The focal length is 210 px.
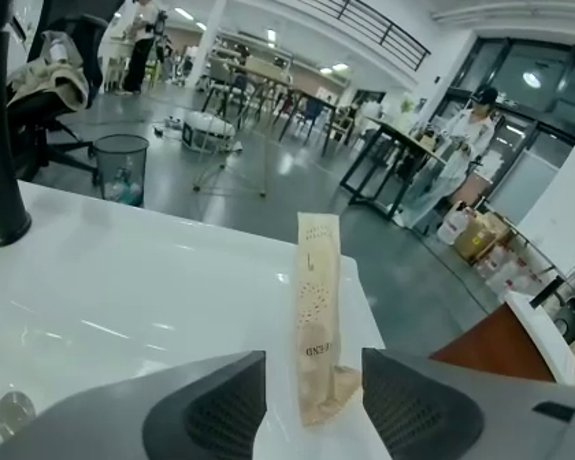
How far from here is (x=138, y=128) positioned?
1.575m

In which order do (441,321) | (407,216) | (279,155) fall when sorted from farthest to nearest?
(279,155) → (407,216) → (441,321)

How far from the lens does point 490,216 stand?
201.4cm

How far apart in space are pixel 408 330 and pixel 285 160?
1.874 metres

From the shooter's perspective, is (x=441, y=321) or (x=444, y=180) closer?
(x=441, y=321)

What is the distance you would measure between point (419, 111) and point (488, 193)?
275.1 cm

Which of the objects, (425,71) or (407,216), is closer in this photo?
(407,216)

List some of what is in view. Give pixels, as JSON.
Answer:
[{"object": "toiletry packet", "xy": [315, 304]}]

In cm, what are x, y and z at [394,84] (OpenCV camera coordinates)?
(284.5, -416.7, 466.7)

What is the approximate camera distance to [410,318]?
929 mm

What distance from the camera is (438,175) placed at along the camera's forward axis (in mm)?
1575

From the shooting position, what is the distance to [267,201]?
132.5 cm

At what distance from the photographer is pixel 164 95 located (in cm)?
291.9

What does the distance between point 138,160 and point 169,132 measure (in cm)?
117.5

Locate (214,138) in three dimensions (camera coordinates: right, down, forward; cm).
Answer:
(-58.4, -71.6, 155.5)

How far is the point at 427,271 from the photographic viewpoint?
141.9 centimetres

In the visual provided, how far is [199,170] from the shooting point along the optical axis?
4.351 feet

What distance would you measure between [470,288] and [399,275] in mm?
1117
